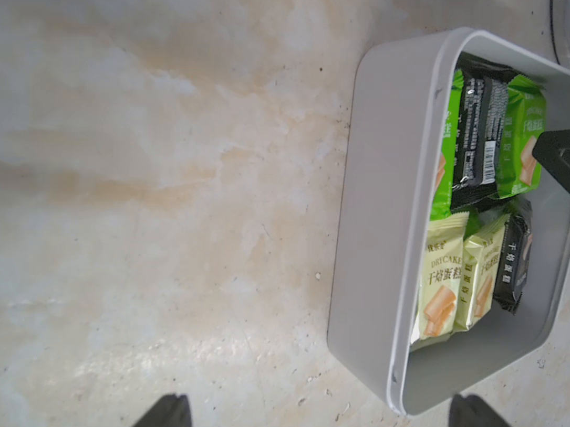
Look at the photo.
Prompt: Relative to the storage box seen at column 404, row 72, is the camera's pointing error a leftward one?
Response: Yes

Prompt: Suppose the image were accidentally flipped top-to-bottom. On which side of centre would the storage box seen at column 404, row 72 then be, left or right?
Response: Right

